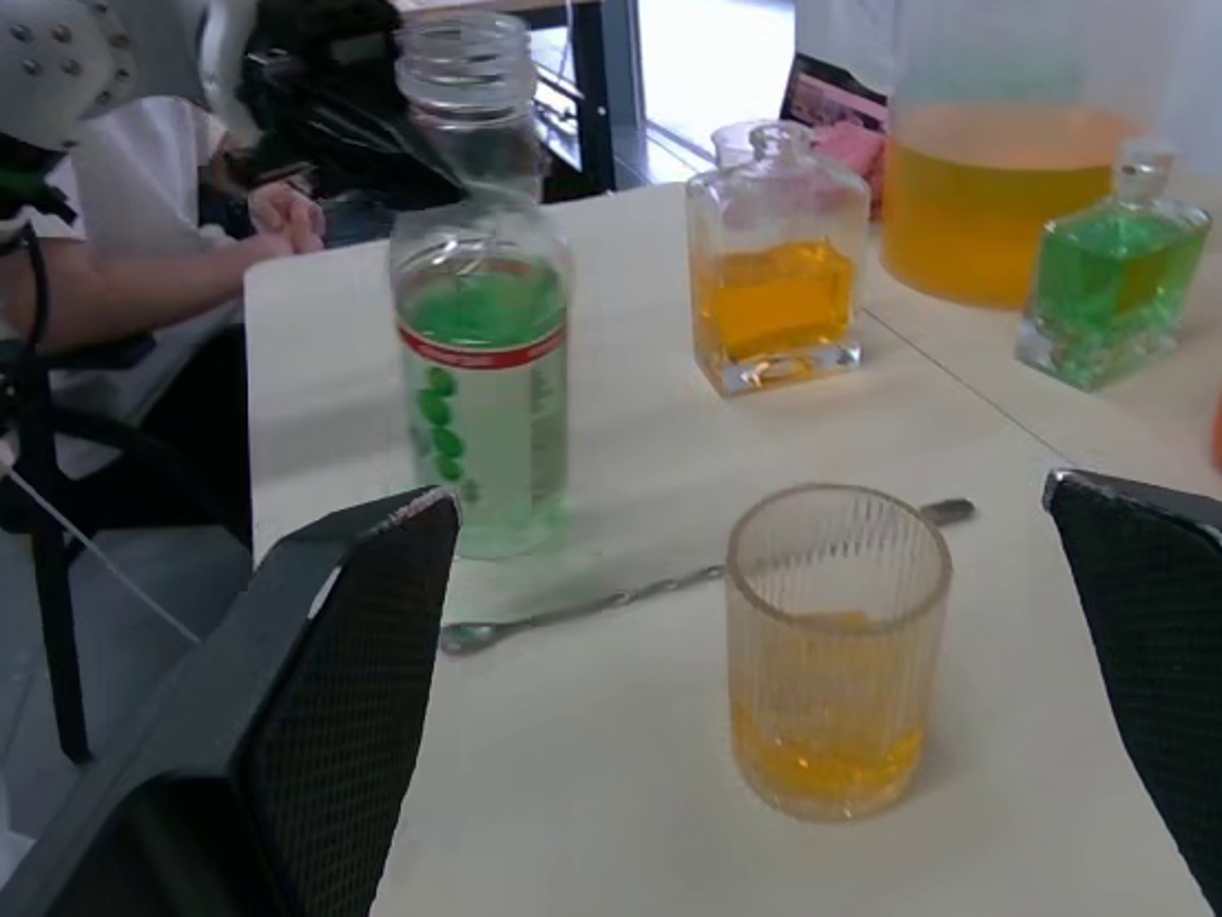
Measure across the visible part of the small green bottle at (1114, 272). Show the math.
Real size ≈ 13.6 cm
Edges: (1082, 386), (1152, 141)
Size in the image = √((1152 - 1082)² + (386 - 141)²) = 255 px
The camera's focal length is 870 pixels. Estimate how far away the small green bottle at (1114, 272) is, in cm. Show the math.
Depth = focal length · real size / size in the image = 870 · 13.6 / 255 = 46.4 cm
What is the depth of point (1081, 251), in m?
0.474
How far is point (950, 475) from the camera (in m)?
0.441
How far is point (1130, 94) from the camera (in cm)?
51.0
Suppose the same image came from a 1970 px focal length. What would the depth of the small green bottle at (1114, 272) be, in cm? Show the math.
Depth = focal length · real size / size in the image = 1970 · 13.6 / 255 = 105.1 cm
